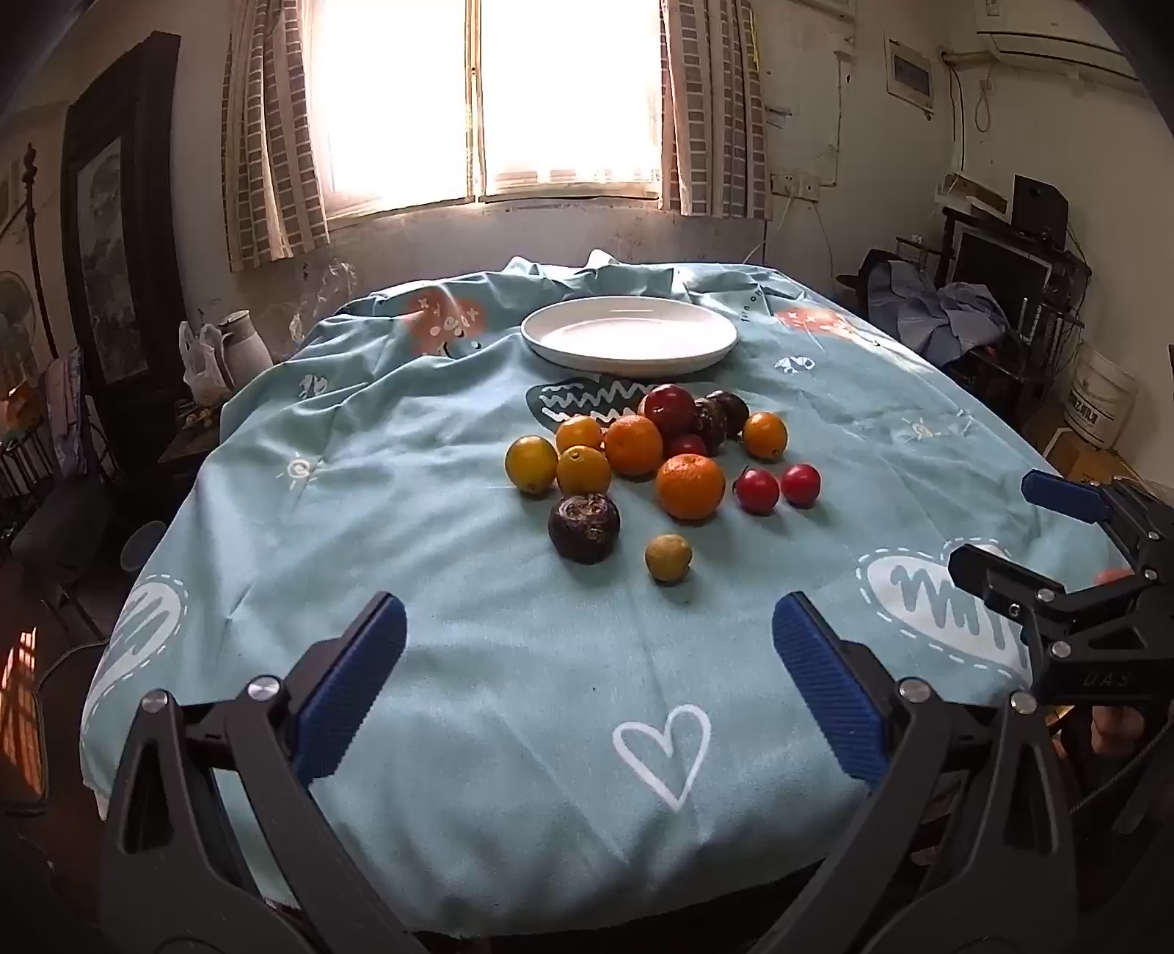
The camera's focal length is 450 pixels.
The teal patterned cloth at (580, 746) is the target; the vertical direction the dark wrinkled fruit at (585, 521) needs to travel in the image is down.
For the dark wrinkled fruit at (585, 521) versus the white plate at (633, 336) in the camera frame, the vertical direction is down.
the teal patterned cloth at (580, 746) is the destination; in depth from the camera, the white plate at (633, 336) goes closer
